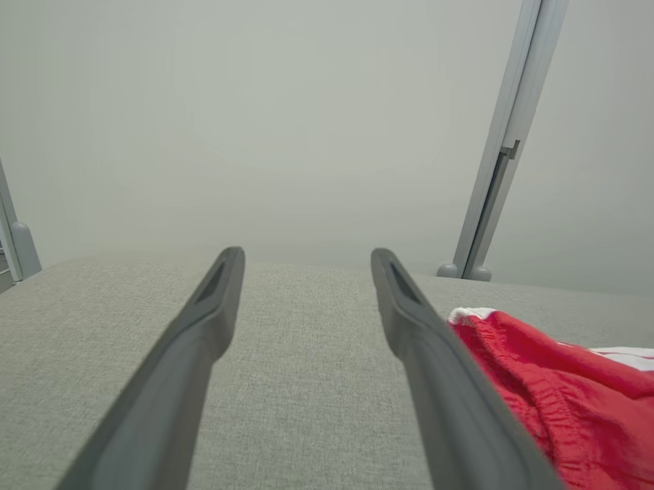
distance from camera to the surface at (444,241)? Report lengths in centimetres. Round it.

71 centimetres.

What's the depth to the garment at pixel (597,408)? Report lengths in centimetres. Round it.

21 centimetres.

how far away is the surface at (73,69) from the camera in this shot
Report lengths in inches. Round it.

24 inches.

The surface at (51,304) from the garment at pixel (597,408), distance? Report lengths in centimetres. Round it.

46 centimetres.

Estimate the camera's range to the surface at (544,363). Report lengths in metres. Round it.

0.25 metres.

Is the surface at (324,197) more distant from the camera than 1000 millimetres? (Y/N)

N.

